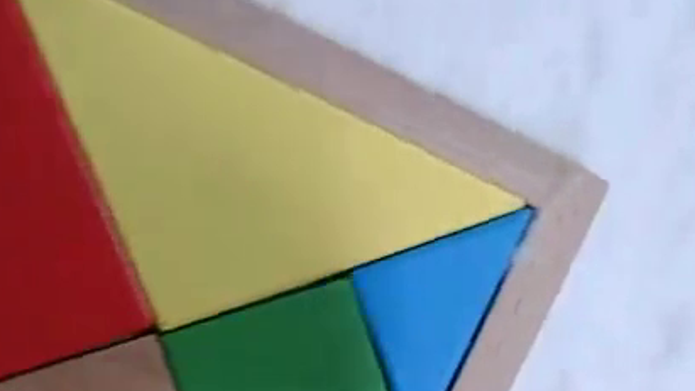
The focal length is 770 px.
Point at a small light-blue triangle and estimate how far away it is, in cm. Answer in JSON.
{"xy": [432, 307], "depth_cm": 14.3}
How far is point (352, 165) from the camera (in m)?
0.14
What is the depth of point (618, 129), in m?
0.15
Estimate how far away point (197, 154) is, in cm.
13.6
